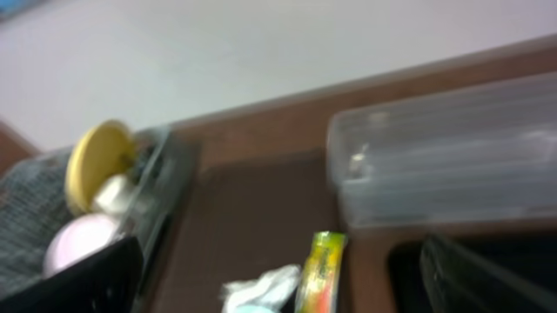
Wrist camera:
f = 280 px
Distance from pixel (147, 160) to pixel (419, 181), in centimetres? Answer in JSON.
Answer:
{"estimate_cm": 48}
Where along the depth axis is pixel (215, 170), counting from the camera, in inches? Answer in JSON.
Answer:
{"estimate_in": 23}
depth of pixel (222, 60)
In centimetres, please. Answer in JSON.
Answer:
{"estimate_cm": 64}
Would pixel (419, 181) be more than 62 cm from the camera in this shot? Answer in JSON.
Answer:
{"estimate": false}
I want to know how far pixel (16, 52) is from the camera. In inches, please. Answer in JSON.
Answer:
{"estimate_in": 27}
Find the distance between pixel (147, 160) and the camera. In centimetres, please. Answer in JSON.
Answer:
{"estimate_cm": 56}
